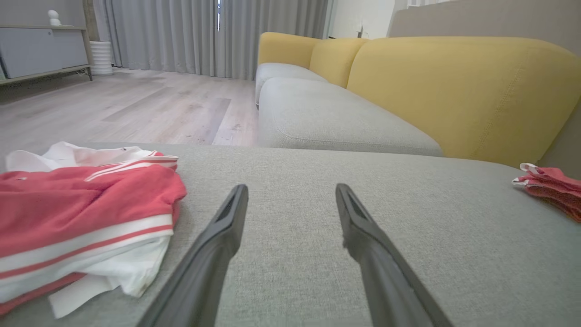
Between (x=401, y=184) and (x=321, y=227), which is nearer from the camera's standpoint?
(x=321, y=227)

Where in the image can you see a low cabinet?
[41, 50]

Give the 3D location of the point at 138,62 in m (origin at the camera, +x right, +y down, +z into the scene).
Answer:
(-2.205, -1.604, 3.121)

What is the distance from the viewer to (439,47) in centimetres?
82.1

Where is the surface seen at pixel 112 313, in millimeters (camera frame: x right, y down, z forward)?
(-118, 93, 140)

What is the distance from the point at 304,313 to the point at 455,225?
21.3 centimetres

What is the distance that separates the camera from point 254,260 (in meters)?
0.19

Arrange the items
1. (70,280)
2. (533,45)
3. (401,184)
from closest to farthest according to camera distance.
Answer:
(70,280)
(401,184)
(533,45)

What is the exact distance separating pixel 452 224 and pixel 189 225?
0.29m

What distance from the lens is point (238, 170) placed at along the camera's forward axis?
310 mm

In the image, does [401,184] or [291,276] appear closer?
[291,276]

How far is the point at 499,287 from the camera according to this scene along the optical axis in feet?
0.63

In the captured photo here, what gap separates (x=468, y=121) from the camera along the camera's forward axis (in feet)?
2.20

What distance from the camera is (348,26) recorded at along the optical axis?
2367 mm

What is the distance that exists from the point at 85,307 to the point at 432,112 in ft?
3.25

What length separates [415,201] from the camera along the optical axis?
0.29m

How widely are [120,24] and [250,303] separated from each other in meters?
4.10

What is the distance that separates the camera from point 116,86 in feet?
6.98
